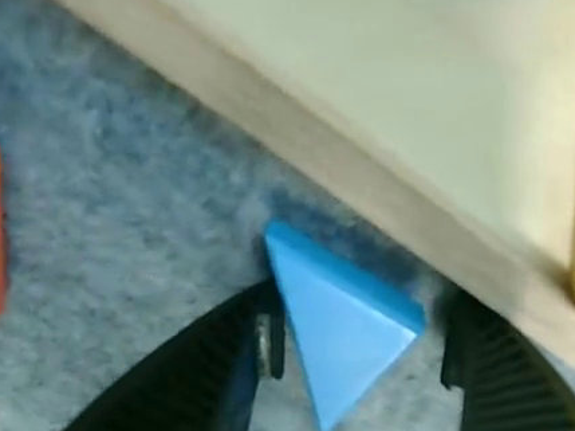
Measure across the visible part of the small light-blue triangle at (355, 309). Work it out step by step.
Physical span ≈ 2.2 cm
Endpoints: (292, 329), (407, 294)
Apparent span = √((407 − 292)² + (329 − 294)²) = 120 px
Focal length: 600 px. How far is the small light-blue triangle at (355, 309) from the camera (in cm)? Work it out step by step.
Distance = focal length × physical span / apparent span = 600 × 2.2 / 120 = 11.0 cm
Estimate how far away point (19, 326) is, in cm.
12.0
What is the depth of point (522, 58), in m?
0.091
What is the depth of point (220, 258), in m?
0.111
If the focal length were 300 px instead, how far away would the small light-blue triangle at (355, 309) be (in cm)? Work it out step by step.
Distance = focal length × physical span / apparent span = 300 × 2.2 / 120 = 5.5 cm
